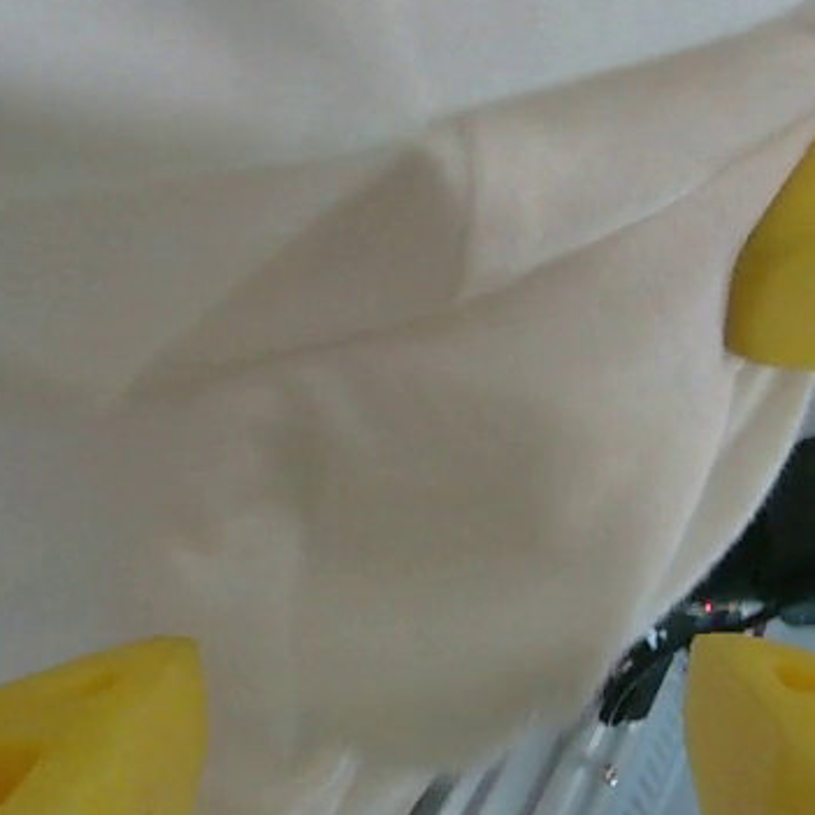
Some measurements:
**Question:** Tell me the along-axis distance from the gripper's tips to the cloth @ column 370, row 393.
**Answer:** Approximately 14 millimetres.

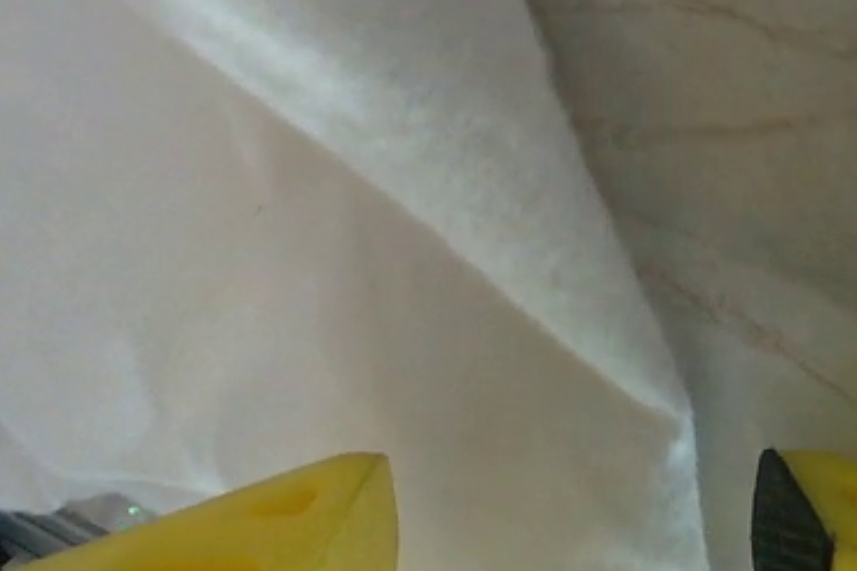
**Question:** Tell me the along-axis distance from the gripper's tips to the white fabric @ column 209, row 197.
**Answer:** Approximately 32 millimetres.

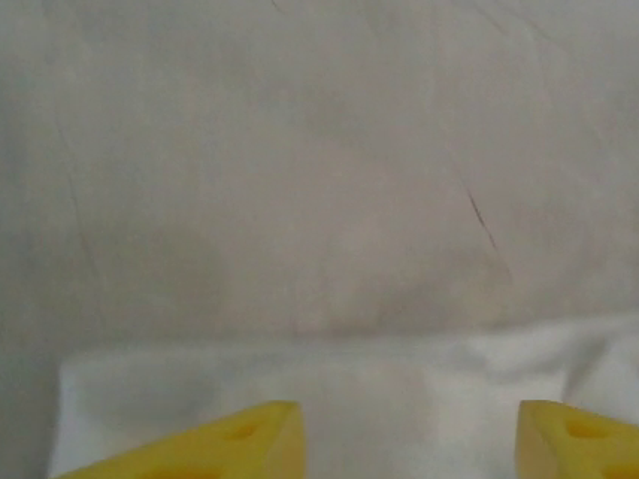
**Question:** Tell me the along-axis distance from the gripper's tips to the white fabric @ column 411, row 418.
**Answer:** Approximately 50 millimetres.

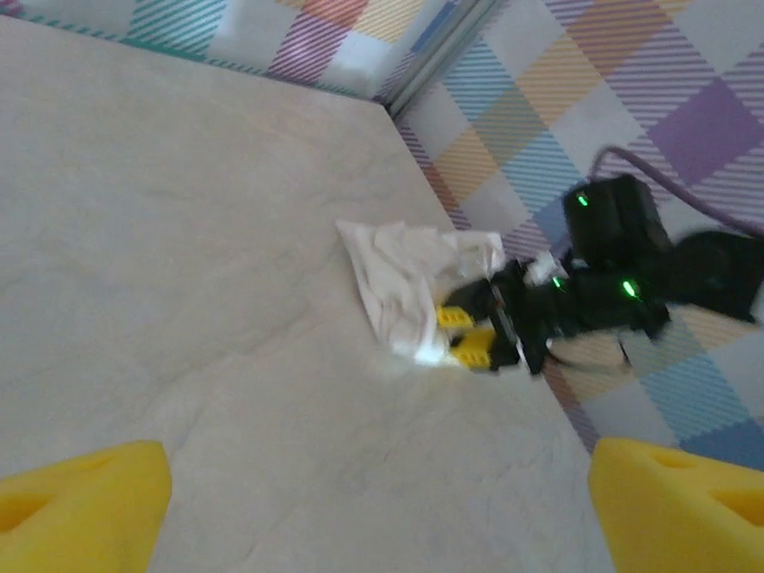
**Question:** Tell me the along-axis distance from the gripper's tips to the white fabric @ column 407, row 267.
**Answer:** Approximately 369 millimetres.

